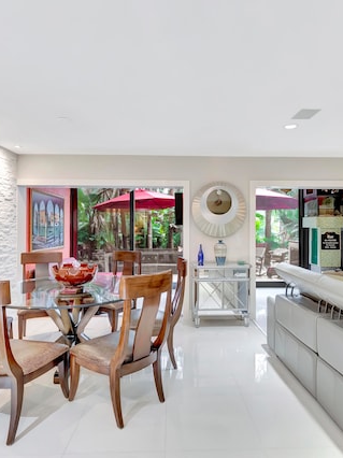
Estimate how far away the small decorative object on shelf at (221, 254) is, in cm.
473.4
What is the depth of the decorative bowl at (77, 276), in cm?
284.0
